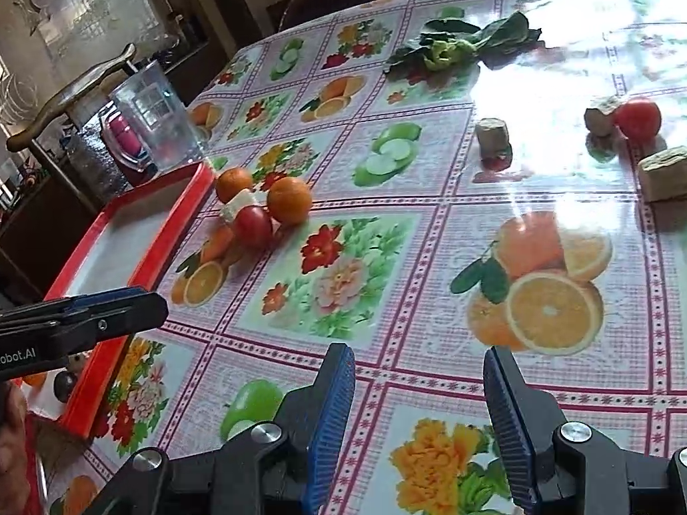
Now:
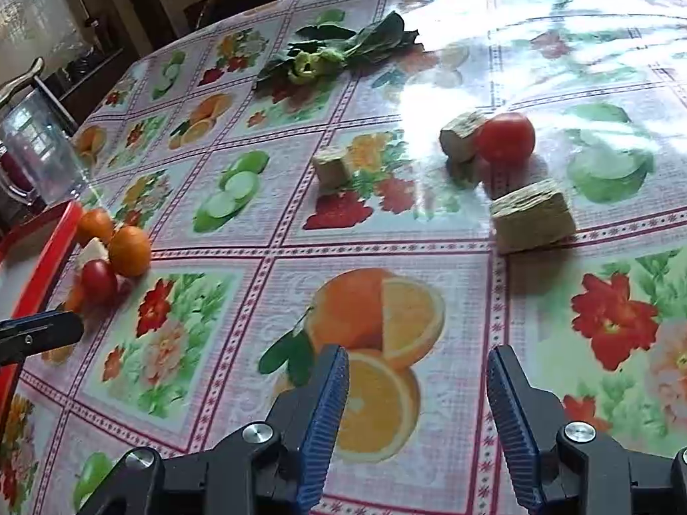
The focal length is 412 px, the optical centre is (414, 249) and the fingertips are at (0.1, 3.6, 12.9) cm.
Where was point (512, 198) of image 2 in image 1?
[657, 157]
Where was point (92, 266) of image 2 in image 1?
[249, 211]
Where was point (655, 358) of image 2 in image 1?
out of view
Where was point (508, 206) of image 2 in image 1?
[654, 163]
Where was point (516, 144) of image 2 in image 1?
[649, 122]
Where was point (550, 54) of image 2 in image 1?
[657, 55]
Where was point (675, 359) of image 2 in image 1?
out of view
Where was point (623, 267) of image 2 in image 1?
out of view
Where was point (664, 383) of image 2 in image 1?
out of view
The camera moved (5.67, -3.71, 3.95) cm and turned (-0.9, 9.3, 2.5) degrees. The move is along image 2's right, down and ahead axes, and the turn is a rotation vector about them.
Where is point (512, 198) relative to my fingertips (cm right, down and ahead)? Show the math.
In image 1: (657, 157)
Lens distortion: too large to triangulate
Estimated depth ~ 17.5 cm
Right of the camera = (x - centre x) * depth / focal length = (512 - 414) * 17.5 / 412 = 4.2 cm
Down from the camera = (y - centre y) * depth / focal length = (198 - 249) * 17.5 / 412 = -2.2 cm
From the fingertips = (right, down, depth) - fingertips = (4.2, -2.2, 17.5) - (0.1, 3.6, 12.9) = (4.1, -5.8, 4.6) cm
Would the fingertips close on that exact spot? no
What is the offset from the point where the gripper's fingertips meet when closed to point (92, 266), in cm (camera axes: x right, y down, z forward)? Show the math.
In image 1: (249, 211)
Lens distortion: too large to triangulate
Estimated depth ~ 21.6 cm
Right of the camera ~ -21.8 cm
Down from the camera ~ 1.2 cm
From the fingertips = (right, down, depth) - fingertips = (-21.8, 1.2, 21.6) - (0.1, 3.6, 12.9) = (-21.9, -2.4, 8.7) cm
Would the fingertips close on that exact spot? no
